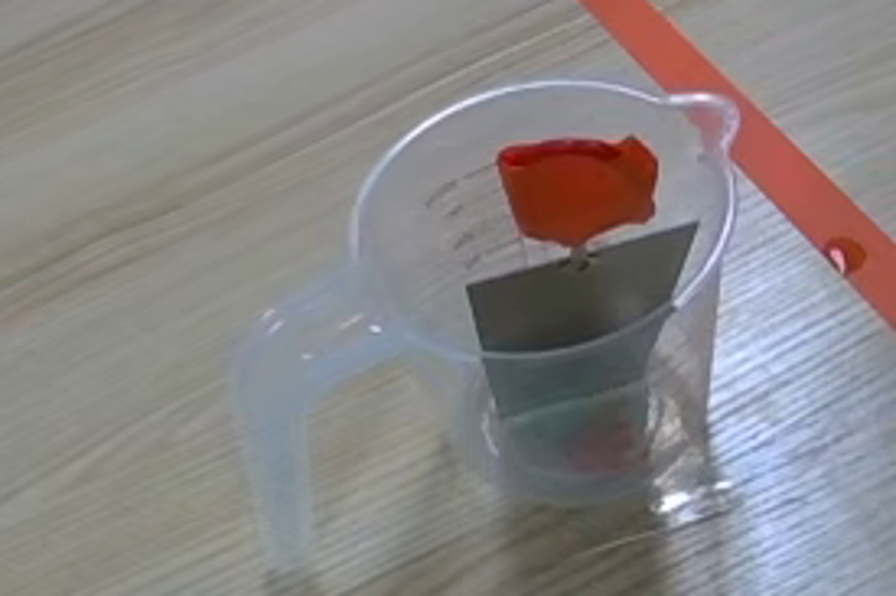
The orange-red tag seen at (575,190) measures 0.9 in across.
Checking the orange-red tag seen at (575,190) against the cup seen at (568,418), the farther from the camera turns out to be the cup.
